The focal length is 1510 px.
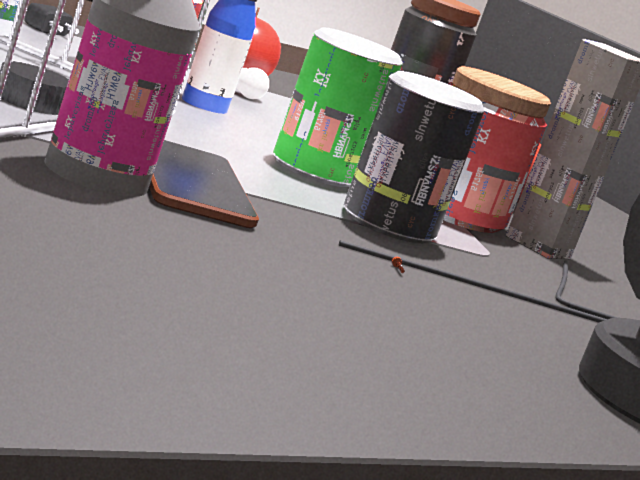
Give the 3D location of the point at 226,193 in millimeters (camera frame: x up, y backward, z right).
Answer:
(32, -1025, -63)

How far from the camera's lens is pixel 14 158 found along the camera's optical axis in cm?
96.8

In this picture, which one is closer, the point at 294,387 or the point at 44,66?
the point at 294,387

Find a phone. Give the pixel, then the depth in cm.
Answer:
(200, 185), 102.2 cm

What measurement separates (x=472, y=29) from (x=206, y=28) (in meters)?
0.231

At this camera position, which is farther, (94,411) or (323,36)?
(323,36)

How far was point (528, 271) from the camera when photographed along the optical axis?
3.778 feet

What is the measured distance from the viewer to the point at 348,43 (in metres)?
1.166

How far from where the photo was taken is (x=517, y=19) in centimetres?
173.5

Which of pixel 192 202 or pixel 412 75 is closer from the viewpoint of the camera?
pixel 192 202

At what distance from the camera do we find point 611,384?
894mm

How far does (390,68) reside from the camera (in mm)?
1174

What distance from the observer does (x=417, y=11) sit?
130.6cm

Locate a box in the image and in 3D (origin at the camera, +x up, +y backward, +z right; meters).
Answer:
[576,150], at (0.071, -1.199, 0.203)

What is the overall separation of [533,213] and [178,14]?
40.0 cm

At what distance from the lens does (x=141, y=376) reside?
69.8 centimetres

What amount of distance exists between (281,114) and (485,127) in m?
0.274

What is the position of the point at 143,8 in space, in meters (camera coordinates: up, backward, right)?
(0.143, -0.935, -0.109)

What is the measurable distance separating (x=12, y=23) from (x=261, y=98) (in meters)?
0.255
